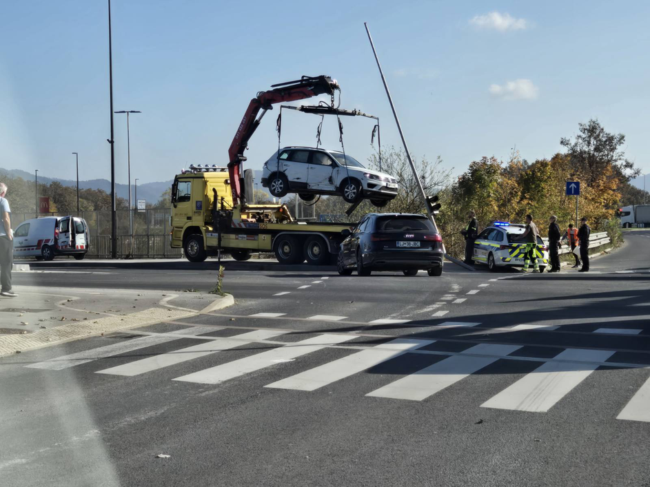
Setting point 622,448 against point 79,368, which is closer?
point 622,448

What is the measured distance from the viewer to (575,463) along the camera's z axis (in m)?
4.89

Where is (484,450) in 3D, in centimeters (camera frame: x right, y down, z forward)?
(101, 131, 515)

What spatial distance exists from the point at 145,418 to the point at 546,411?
302cm

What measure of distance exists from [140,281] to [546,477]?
53.6 ft

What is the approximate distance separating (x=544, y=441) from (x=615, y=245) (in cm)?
4461

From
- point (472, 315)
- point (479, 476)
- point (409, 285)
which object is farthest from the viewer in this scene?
point (409, 285)

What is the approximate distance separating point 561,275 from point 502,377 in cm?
1470

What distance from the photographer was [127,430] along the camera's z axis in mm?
5719

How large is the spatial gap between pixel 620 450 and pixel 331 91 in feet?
70.3

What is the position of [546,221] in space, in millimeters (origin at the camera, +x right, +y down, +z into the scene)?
(10181, -1015, 37531)

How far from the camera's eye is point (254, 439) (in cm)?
548

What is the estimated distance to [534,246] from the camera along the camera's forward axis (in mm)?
24672

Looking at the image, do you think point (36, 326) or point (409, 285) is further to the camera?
point (409, 285)

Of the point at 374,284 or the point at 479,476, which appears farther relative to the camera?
the point at 374,284

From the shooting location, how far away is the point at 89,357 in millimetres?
8828

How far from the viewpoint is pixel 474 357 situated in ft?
28.5

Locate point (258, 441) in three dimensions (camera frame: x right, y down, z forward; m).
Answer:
(-0.44, 1.32, 5.41)

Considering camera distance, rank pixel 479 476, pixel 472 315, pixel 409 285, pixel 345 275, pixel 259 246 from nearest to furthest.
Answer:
pixel 479 476, pixel 472 315, pixel 409 285, pixel 345 275, pixel 259 246

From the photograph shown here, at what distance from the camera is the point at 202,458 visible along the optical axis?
5.04 meters

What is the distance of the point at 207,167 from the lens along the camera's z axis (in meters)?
29.3

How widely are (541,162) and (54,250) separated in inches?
951

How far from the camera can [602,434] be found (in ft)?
18.1
